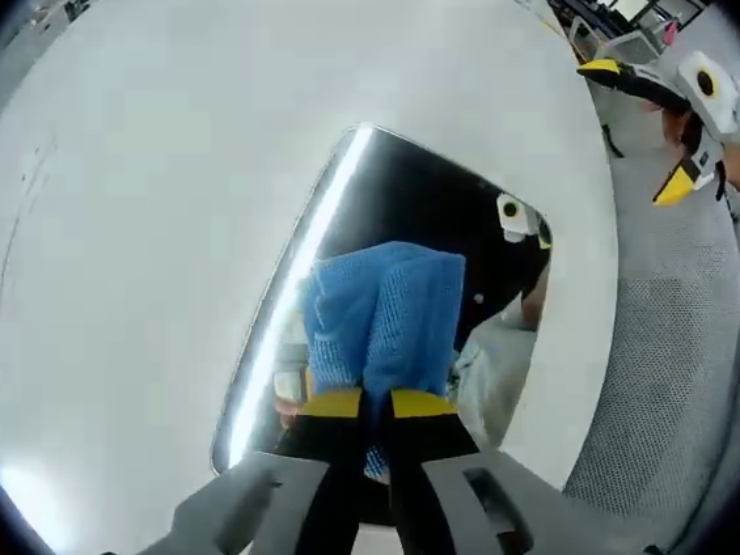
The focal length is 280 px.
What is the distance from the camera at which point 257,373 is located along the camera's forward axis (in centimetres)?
12.7

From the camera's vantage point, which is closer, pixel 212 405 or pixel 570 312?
pixel 212 405

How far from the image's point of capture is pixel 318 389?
0.11 meters

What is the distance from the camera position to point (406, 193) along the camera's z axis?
0.516ft

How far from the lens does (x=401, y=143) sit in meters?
0.16

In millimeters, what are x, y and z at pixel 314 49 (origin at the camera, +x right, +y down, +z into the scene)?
(-45, -188, 168)

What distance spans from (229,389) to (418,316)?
103 millimetres

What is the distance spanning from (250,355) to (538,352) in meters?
0.18

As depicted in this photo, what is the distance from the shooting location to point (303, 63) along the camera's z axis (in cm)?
16.3

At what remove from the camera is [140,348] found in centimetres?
11.6

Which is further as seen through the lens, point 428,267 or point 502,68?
point 502,68

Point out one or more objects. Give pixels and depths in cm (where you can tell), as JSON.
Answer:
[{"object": "blue cleaning cloth", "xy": [383, 316], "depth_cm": 11.4}, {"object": "white table", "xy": [134, 227], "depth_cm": 12.4}, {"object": "grey mesh chair", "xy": [671, 384]}]

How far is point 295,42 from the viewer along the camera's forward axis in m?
0.17

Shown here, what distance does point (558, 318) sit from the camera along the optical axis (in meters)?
0.17

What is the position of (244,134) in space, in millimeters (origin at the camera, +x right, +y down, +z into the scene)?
(-80, -91, 146)

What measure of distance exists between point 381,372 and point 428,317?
0.107 feet

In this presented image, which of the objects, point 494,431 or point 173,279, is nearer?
point 173,279

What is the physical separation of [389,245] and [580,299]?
0.17 m
